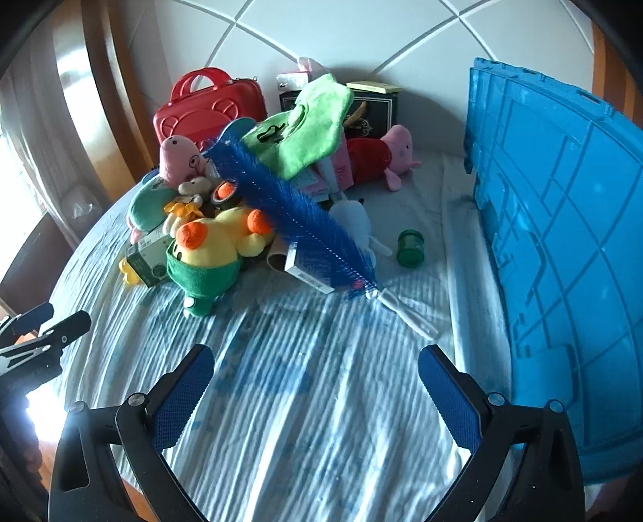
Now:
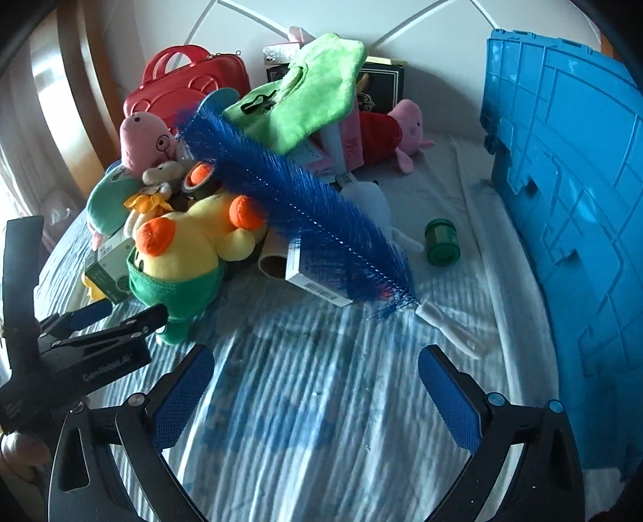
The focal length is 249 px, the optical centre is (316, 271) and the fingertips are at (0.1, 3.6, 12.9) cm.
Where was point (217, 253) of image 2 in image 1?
[237, 250]
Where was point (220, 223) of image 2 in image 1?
[240, 228]
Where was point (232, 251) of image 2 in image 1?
[248, 249]
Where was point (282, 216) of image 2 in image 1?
[285, 226]
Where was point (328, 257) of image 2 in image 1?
[316, 257]
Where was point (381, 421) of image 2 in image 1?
[348, 377]
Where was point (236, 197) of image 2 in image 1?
[252, 210]
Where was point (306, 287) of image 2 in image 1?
[299, 277]
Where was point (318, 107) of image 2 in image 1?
[313, 145]
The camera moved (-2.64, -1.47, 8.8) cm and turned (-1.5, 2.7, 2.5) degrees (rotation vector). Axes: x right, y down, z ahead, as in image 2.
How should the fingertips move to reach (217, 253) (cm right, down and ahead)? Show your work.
Match in image 1: (237, 250)
Lens distortion: small
Corrected for the turn = (237, 250) rotated by (1.5, -2.7, -2.5) degrees = (223, 247)
Parallax in x = 223 - 217 = 6 px, too small to triangulate
Depth ≈ 23.4 cm
Right of the camera ≈ -9.9 cm
Down from the camera ≈ -1.8 cm
From the fingertips = (right, down, depth) - fingertips = (-9.9, -1.8, 23.4) - (0.1, 3.6, 12.9) = (-10.0, -5.4, 10.5) cm
If I closed now, would that point be between the fingertips? no
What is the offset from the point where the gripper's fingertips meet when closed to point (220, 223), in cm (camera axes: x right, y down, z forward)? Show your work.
Match in image 1: (240, 228)
Lens distortion: small
Corrected for the turn = (240, 228) rotated by (1.5, -2.7, -2.5) degrees = (225, 224)
Parallax in x = 225 - 220 = 5 px, too small to triangulate
Depth ≈ 22.4 cm
Right of the camera ≈ -9.3 cm
Down from the camera ≈ -4.6 cm
From the fingertips = (right, down, depth) - fingertips = (-9.3, -4.6, 22.4) - (0.1, 3.6, 12.9) = (-9.4, -8.2, 9.5) cm
If I closed now, would that point be between the fingertips? no
